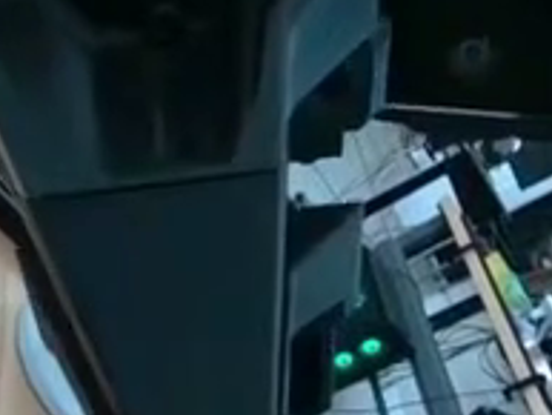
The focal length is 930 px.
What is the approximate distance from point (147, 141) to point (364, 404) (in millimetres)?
3814

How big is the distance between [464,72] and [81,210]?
3.88 inches

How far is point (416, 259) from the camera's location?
405.7cm

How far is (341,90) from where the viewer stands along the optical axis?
162 mm

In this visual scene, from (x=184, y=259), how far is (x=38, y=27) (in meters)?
0.041

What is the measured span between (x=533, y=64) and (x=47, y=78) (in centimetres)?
10.0

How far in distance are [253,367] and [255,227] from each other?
1.9 centimetres

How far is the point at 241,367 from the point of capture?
10.8 centimetres

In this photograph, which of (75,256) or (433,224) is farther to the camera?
(433,224)

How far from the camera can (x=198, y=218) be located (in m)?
0.118

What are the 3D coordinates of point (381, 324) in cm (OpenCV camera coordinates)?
(38.0, 44.0, 355.0)

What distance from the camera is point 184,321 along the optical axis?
0.362 feet

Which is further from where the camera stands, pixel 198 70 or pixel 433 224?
pixel 433 224

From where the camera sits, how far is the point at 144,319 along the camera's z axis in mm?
110

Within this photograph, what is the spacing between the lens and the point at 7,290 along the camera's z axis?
0.575 m

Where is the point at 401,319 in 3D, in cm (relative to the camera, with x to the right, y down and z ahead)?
(45.9, 42.5, 361.1)

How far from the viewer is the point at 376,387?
3.822 meters

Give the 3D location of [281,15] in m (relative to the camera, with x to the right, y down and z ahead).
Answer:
(0.000, -0.026, 0.130)

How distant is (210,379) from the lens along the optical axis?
106mm
